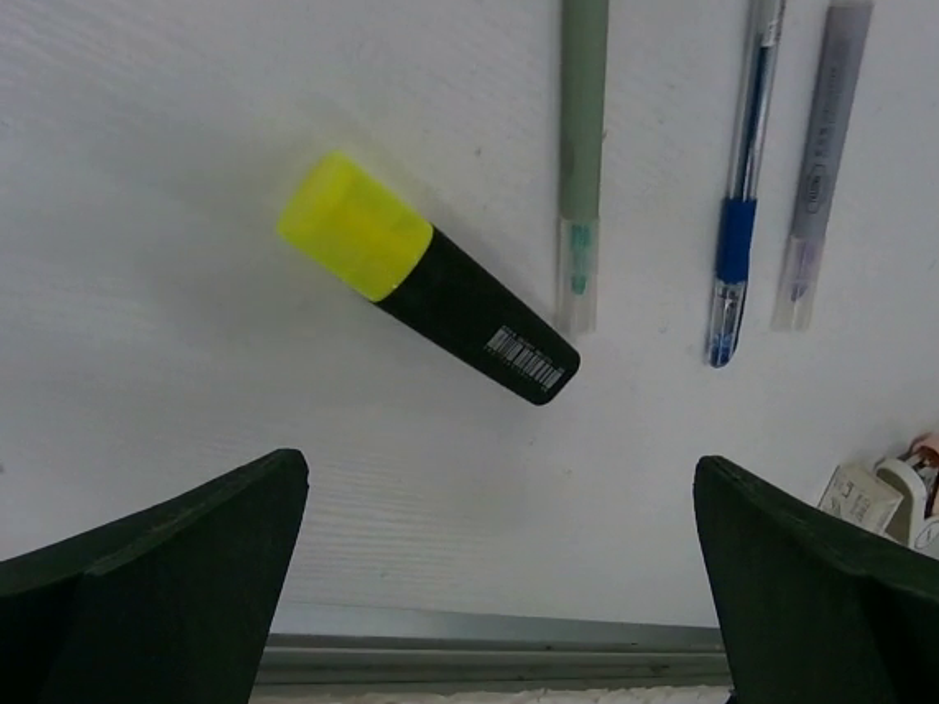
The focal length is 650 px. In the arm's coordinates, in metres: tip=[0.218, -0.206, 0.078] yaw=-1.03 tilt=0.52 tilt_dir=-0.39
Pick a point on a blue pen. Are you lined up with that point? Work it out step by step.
Blue pen: at (742, 183)
Where the gripper would land: (415, 340)
Gap right in the picture ≈ 0.114 m
Gap up in the picture ≈ 0.038 m
Picture right, in the arm's axes = (cos(yaw), sin(yaw)) = (cos(-1.03), sin(-1.03)) = (0.515, -0.857)
Picture up, in the arm's axes = (-sin(yaw), cos(yaw)) = (0.857, 0.515)
Move = gap right × picture right + gap up × picture up = 0.114 × (0.515, -0.857) + 0.038 × (0.857, 0.515) = (0.091, -0.078) m
Goal = tip + move = (0.218, -0.206) + (0.091, -0.078) = (0.309, -0.284) m
Length of the move = √(0.091² + (-0.078)²) = 0.120 m
Lined up (within 0.02 m)? 0.120 ≥ 0.02, so no
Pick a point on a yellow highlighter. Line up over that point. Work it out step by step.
Yellow highlighter: at (423, 278)
Where the gripper would land: (415, 340)
Gap right in the picture ≈ 0.000 m
Gap up in the picture ≈ 0.027 m
Picture right, in the arm's axes = (cos(yaw), sin(yaw)) = (cos(-1.03), sin(-1.03)) = (0.515, -0.857)
Picture up, in the arm's axes = (-sin(yaw), cos(yaw)) = (0.857, 0.515)
Move = gap right × picture right + gap up × picture up = 0.000 × (0.515, -0.857) + 0.027 × (0.857, 0.515) = (0.023, 0.014) m
Goal = tip + move = (0.218, -0.206) + (0.023, 0.014) = (0.241, -0.192) m
Length of the move = √(0.023² + 0.014²) = 0.027 m
Lined up to begin with (within 0.02 m)? 0.027 ≥ 0.02, so no
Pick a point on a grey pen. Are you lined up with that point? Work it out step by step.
Grey pen: at (578, 140)
Where the gripper would land: (415, 340)
Gap right in the picture ≈ 0.050 m
Gap up in the picture ≈ 0.056 m
Picture right, in the arm's axes = (cos(yaw), sin(yaw)) = (cos(-1.03), sin(-1.03)) = (0.515, -0.857)
Picture up, in the arm's axes = (-sin(yaw), cos(yaw)) = (0.857, 0.515)
Move = gap right × picture right + gap up × picture up = 0.050 × (0.515, -0.857) + 0.056 × (0.857, 0.515) = (0.074, -0.014) m
Goal = tip + move = (0.218, -0.206) + (0.074, -0.014) = (0.292, -0.220) m
Length of the move = √(0.074² + (-0.014)²) = 0.075 m
Lined up (within 0.02 m)? 0.075 ≥ 0.02, so no
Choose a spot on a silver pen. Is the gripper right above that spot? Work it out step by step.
Silver pen: at (819, 165)
Where the gripper would land: (415, 340)
Gap right in the picture ≈ 0.144 m
Gap up in the picture ≈ 0.042 m
Picture right, in the arm's axes = (cos(yaw), sin(yaw)) = (cos(-1.03), sin(-1.03)) = (0.515, -0.857)
Picture up, in the arm's axes = (-sin(yaw), cos(yaw)) = (0.857, 0.515)
Move = gap right × picture right + gap up × picture up = 0.144 × (0.515, -0.857) + 0.042 × (0.857, 0.515) = (0.110, -0.102) m
Goal = tip + move = (0.218, -0.206) + (0.110, -0.102) = (0.328, -0.308) m
Length of the move = √(0.110² + (-0.102)²) = 0.150 m
Lined up (within 0.02 m)? 0.150 ≥ 0.02, so no
